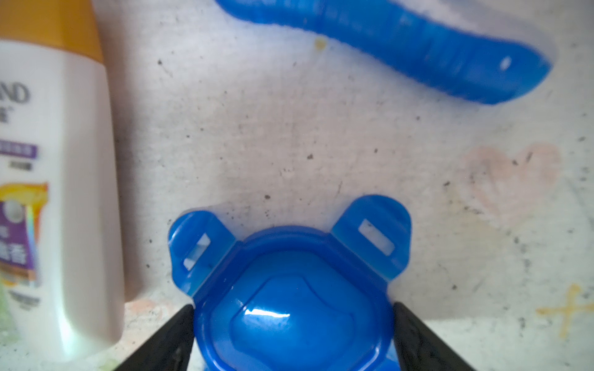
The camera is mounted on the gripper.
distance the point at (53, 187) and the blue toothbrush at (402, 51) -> 112 millimetres
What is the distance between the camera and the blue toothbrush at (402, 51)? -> 63 millimetres
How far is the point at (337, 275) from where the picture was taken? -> 82 millimetres
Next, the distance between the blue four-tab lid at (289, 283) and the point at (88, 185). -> 76 millimetres
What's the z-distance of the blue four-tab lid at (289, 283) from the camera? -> 82 millimetres
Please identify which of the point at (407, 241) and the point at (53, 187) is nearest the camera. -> the point at (53, 187)
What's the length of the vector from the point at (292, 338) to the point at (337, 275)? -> 31 millimetres
